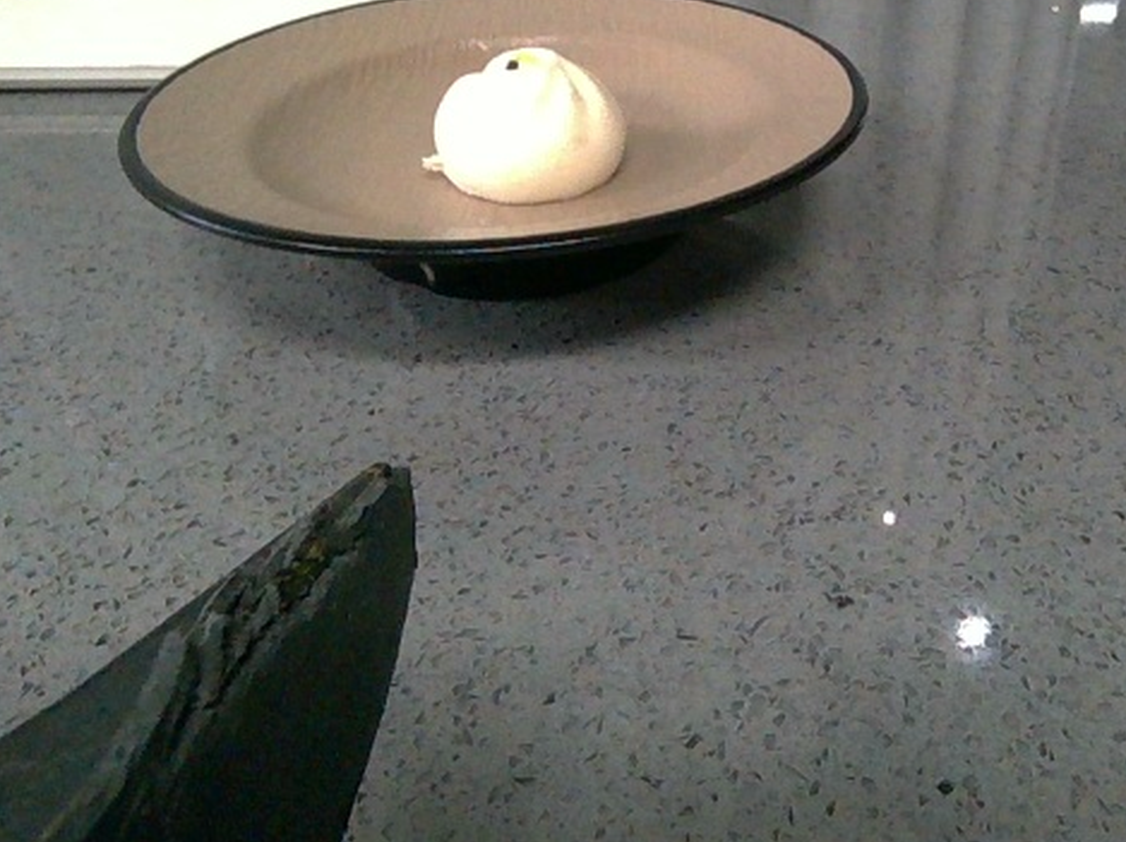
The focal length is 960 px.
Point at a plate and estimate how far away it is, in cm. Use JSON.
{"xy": [250, 125], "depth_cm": 30.0}
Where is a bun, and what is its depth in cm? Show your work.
Position in the image: (529, 125)
Edges: (440, 104), (624, 152)
Apparent size = √((624 - 440)² + (152 - 104)²) = 190 px
Real size ≈ 5.5 cm
Distance = focal length · real size / apparent size = 960 · 5.5 / 190 = 27.8 cm
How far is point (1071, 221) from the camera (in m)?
0.328
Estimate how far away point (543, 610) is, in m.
0.182
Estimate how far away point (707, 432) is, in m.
0.228
